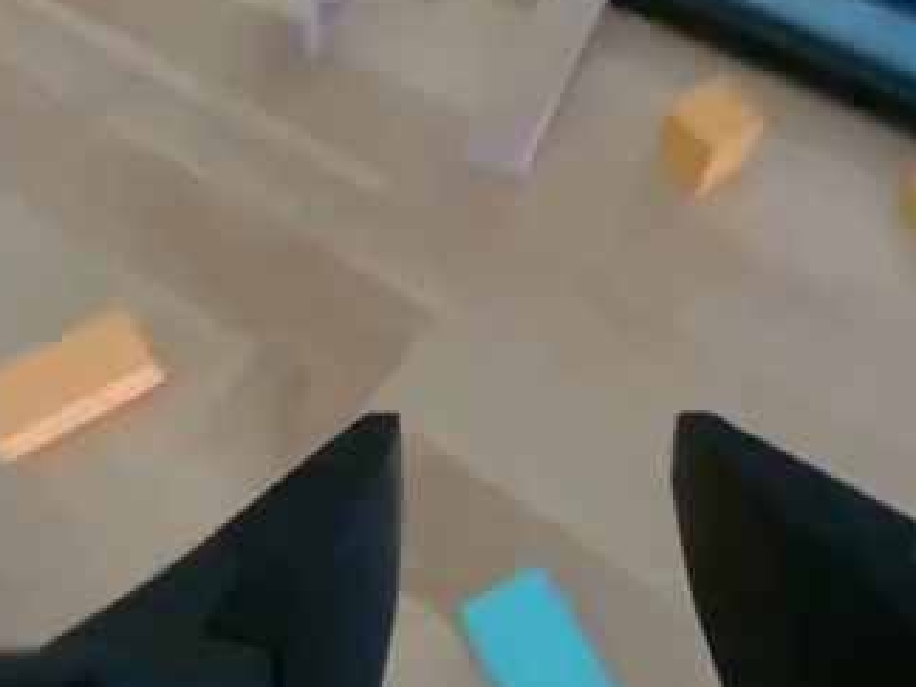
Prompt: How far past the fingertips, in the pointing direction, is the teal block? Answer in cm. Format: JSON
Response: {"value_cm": 12.6}

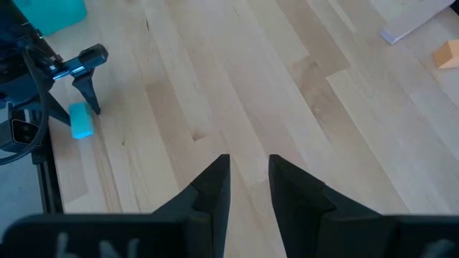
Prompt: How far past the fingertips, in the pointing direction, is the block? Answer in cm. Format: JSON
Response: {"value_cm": 26.8}

